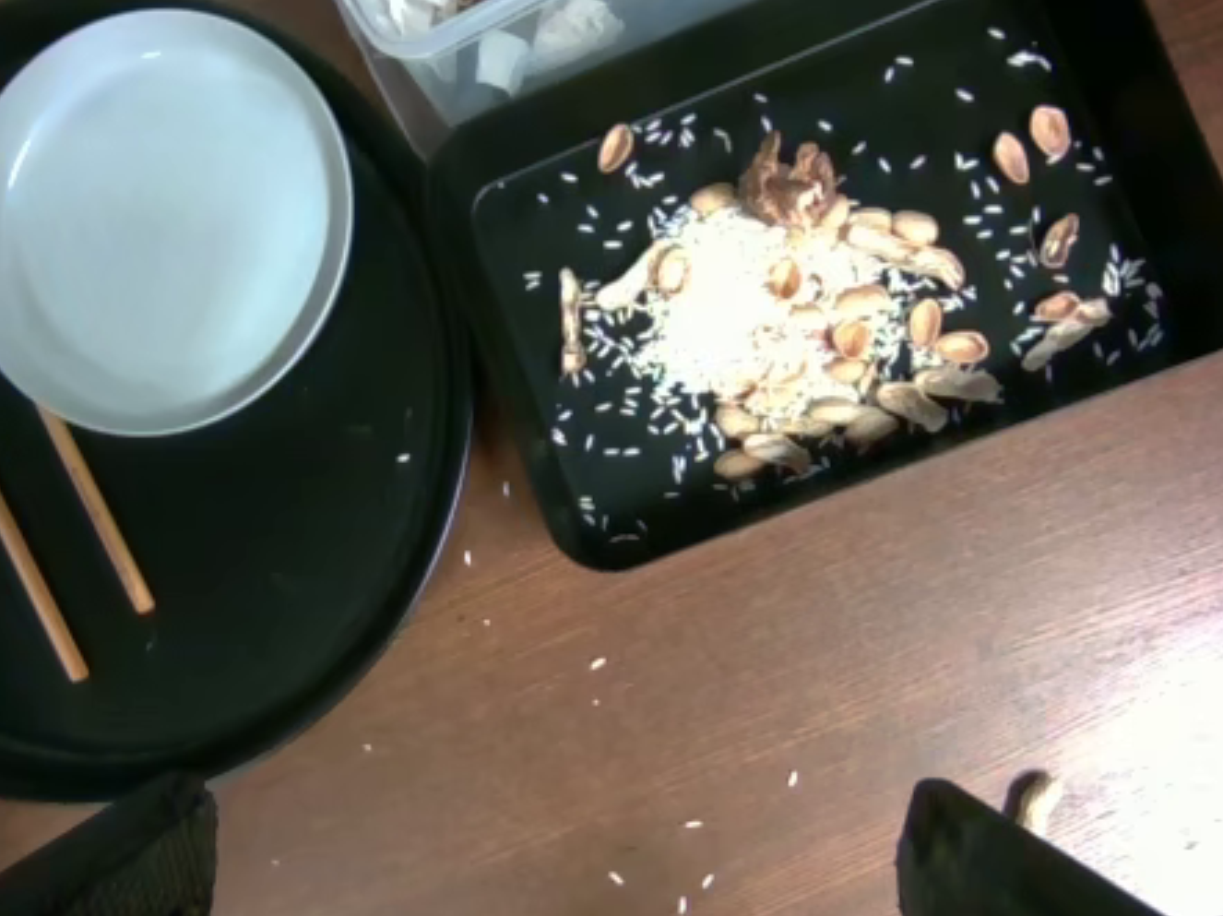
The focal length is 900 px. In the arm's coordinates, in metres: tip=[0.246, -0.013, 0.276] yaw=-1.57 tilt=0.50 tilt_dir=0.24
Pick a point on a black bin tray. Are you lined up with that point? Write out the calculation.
Black bin tray: at (1182, 289)
Where the gripper would land: (640, 614)
Error right in the image ~ 0.211 m
Error up in the image ~ 0.130 m
Image right, in the arm's axes = (cos(yaw), sin(yaw)) = (cos(-1.57), sin(-1.57)) = (0.001, -1.000)
Image up, in the arm's axes = (-sin(yaw), cos(yaw)) = (1.000, 0.001)
Move = error right * image right + error up * image up = 0.211 * (0.001, -1.000) + 0.130 * (1.000, 0.001) = (0.130, -0.211) m
New position = tip + move = (0.246, -0.013) + (0.130, -0.211) = (0.376, -0.224) m
Distance to move = sqrt(0.130**2 + (-0.211)**2) = 0.248 m
Lined up (within 0.02 m)? 0.248 >= 0.02, so no
